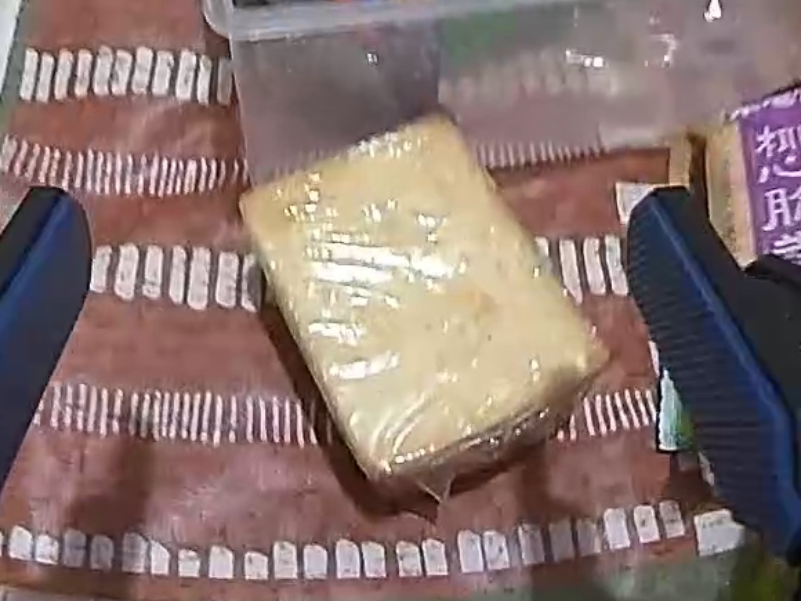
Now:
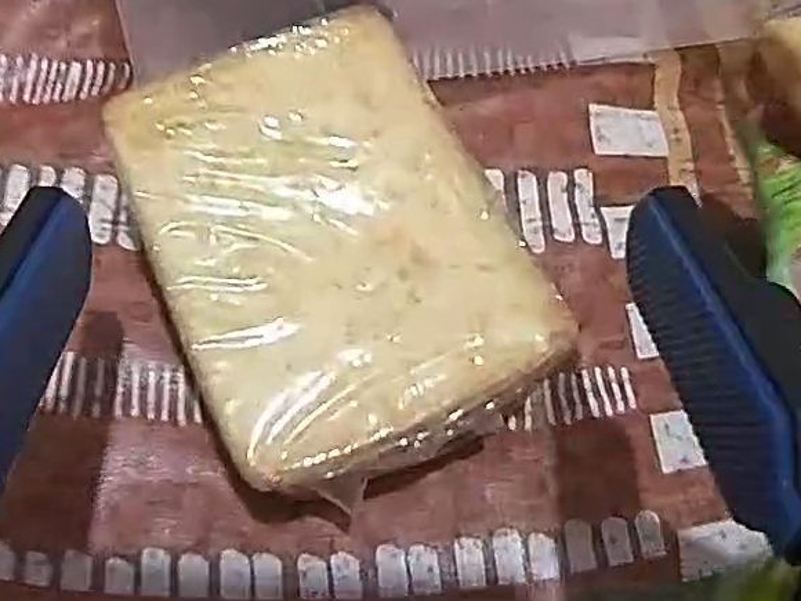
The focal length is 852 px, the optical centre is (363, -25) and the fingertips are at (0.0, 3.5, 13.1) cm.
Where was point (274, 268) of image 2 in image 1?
[380, 317]
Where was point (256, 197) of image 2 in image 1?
[364, 264]
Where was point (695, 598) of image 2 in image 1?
[710, 570]
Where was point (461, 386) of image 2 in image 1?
[524, 398]
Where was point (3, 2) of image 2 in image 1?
[125, 110]
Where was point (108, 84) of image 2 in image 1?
[222, 179]
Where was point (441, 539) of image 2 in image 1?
[507, 526]
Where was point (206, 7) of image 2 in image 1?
[305, 116]
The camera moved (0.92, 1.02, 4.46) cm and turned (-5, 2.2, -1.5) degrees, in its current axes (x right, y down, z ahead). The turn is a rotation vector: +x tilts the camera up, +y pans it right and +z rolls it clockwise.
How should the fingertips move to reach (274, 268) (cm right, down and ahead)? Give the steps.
Match in image 1: (380, 317)
Lens distortion: large, but it has little effect on this depth
With the camera's turn undone = (380, 317) rotated by (5, -2.2, 1.5) degrees = (340, 233)
Disparity in x = 340 - 274 = 66 px
Pixels from centre = 340 - 363 = -23 px
Depth = (focal length * move right - pixels from centre * move ahead) / disparity = (852 * 0.92 - (-23) * 4.46) / 66 = (783.84 - (-102.58)) / 66 = 886.42 / 66 = 13.4 cm
Right of the camera ~ -1.5 cm
Down from the camera ~ 4.8 cm
Offset = (right, down, depth) - fingertips = (-1.5, 4.8, 13.4) - (0.0, 3.5, 13.1) = (-1.5, 1.3, 0.3) cm
Between the fingers? maybe
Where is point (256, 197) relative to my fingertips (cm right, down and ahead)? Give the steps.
Match in image 1: (364, 264)
Lens distortion: small
With the camera's turn undone = (364, 264) rotated by (5, -2.2, 1.5) degrees = (325, 183)
Disparity in x = 325 - 256 = 69 px
Pixels from centre = 325 - 363 = -38 px
Depth = (focal length * move right - pixels from centre * move ahead) / disparity = (852 * 0.92 - (-38) * 4.46) / 69 = (783.84 - (-169.48)) / 69 = 953.32 / 69 = 13.8 cm
Right of the camera = (x - centre x) * depth / focal length = (256 - 363) * 13.8 / 852 = -1.7 cm
Down from the camera = (y - centre y) * depth / focal length = (197 - (-25)) * 13.8 / 852 = 3.6 cm
Offset = (right, down, depth) - fingertips = (-1.7, 3.6, 13.8) - (0.0, 3.5, 13.1) = (-1.7, 0.1, 0.7) cm
Between the fingers? maybe
